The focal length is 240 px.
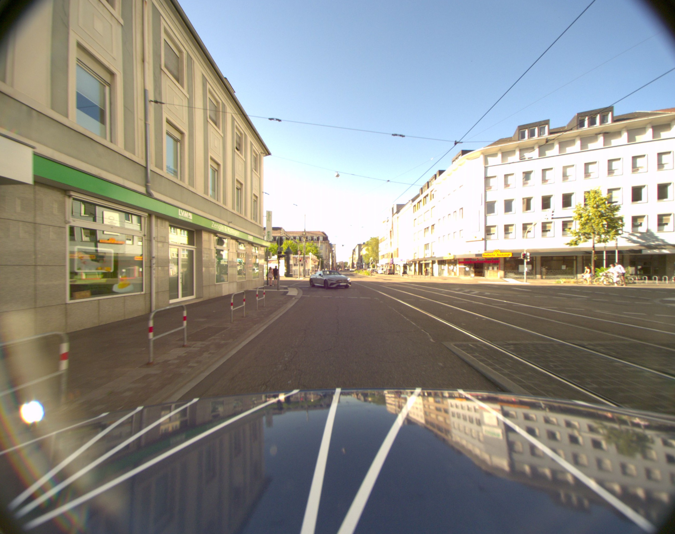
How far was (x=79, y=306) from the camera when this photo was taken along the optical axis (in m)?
5.73

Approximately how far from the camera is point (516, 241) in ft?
93.4

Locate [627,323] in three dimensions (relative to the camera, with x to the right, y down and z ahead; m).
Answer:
(8.11, 1.50, 6.65)

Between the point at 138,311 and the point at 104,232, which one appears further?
the point at 138,311

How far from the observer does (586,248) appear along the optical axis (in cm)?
2588

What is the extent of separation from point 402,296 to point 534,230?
25337 mm

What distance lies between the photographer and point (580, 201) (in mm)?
26080

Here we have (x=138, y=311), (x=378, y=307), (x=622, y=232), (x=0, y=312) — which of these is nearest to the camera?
(x=0, y=312)

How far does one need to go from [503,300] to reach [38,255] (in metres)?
15.5

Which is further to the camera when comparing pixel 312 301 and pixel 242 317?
pixel 312 301

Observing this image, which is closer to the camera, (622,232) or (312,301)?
(312,301)

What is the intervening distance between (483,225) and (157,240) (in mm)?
32988

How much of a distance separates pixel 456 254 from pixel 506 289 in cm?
1865

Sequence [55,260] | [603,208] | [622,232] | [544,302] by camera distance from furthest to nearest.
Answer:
[622,232]
[603,208]
[544,302]
[55,260]

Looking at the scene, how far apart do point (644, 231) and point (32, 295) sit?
42.3 meters

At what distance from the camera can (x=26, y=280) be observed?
475 cm

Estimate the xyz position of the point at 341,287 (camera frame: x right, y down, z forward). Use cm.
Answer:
(17, 128, 1678)

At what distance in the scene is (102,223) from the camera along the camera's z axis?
7.43 m

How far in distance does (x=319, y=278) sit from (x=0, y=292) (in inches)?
581

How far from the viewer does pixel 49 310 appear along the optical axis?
5131 mm

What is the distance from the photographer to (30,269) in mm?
4801

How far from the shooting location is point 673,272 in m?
23.3

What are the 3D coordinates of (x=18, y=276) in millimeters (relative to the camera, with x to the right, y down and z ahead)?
(-6249, 128, 4617)
